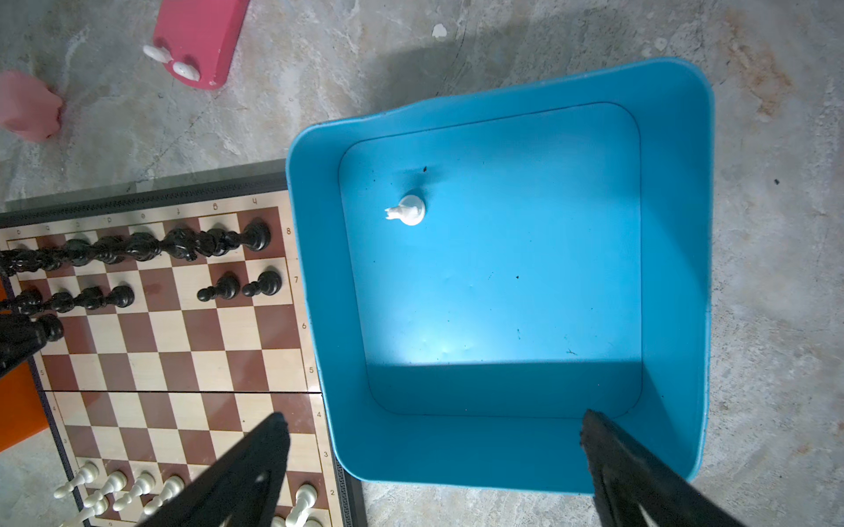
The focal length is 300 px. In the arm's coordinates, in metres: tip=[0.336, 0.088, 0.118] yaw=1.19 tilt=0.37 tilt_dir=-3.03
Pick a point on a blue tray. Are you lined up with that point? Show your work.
Blue tray: at (514, 313)
Spot straight below the gripper: (459, 314)
Offset right in the picture ≈ 0.036 m
Offset up in the picture ≈ 0.002 m
Picture right, in the arm's axes = (cos(yaw), sin(yaw)) = (cos(1.19), sin(1.19)) = (0.372, 0.928)
Picture up, in the arm's axes = (-sin(yaw), cos(yaw)) = (-0.928, 0.372)
Move = offset right · picture right + offset up · picture up = 0.036 · (0.372, 0.928) + 0.002 · (-0.928, 0.372) = (0.012, 0.034) m
New position = tip + move = (0.336, 0.088) + (0.012, 0.034) = (0.348, 0.122) m
Length of the move = √(0.012² + 0.034²) = 0.036 m
Lined up (within 0.02 m)? 0.036 ≥ 0.02, so no
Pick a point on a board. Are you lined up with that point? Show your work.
Board: at (162, 376)
Spot straight below the gripper: (459, 314)
Offset right in the picture ≈ -0.235 m
Offset up in the picture ≈ -0.056 m
Picture right, in the arm's axes = (cos(yaw), sin(yaw)) = (cos(1.19), sin(1.19)) = (0.372, 0.928)
Picture up, in the arm's axes = (-sin(yaw), cos(yaw)) = (-0.928, 0.372)
Move = offset right · picture right + offset up · picture up = -0.235 · (0.372, 0.928) + (-0.056) · (-0.928, 0.372) = (-0.035, -0.239) m
New position = tip + move = (0.336, 0.088) + (-0.035, -0.239) = (0.301, -0.151) m
Length of the move = √((-0.035)² + (-0.239)²) = 0.242 m
Lined up (within 0.02 m)? 0.242 ≥ 0.02, so no
